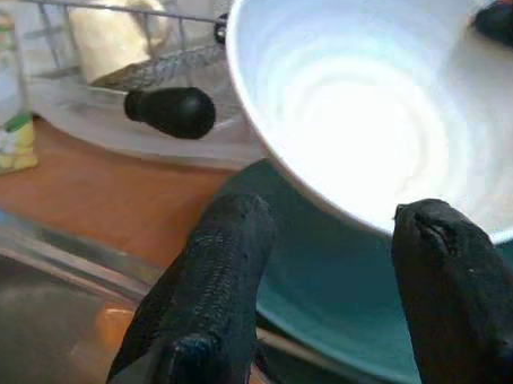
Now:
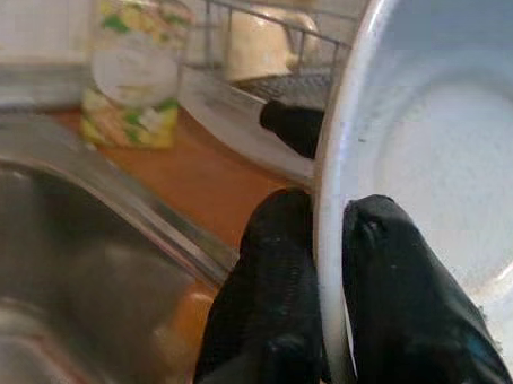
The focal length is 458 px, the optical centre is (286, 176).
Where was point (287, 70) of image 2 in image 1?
[146, 56]
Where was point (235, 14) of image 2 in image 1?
[73, 10]
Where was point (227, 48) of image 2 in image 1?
[76, 48]
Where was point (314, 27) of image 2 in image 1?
[161, 7]
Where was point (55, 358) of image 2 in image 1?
out of view
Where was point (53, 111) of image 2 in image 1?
out of view
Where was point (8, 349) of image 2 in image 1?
out of view
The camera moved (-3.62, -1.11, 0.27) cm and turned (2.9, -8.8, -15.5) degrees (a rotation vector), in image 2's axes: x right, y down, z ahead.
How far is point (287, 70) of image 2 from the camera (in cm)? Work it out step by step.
Same point in image 1: (146, 56)
Lens distortion: small
Without the rotation = (146, 56) rotated by (-2.9, 8.8, 15.5) degrees = (253, 61)
Disparity in x = 253 - 287 = -34 px
Pixels from centre = 253 - 286 = -33 px
Depth = (focal length * move right - pixels from centre * move ahead) / disparity = (458 * (-3.62) - (-33) * 0.27) / (-34) = (-1657.96 - (-8.91)) / (-34) = -1649.05 / (-34) = 48.5 cm
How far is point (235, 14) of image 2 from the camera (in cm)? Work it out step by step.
Same point in image 1: (73, 10)
Lens distortion: small
Without the rotation = (73, 10) rotated by (-2.9, 8.8, 15.5) degrees = (200, 5)
Disparity in x = 200 - 235 = -35 px
Pixels from centre = 200 - 286 = -86 px
Depth = (focal length * move right - pixels from centre * move ahead) / disparity = (458 * (-3.62) - (-86) * 0.27) / (-35) = (-1657.96 - (-23.22)) / (-35) = -1634.74 / (-35) = 46.7 cm
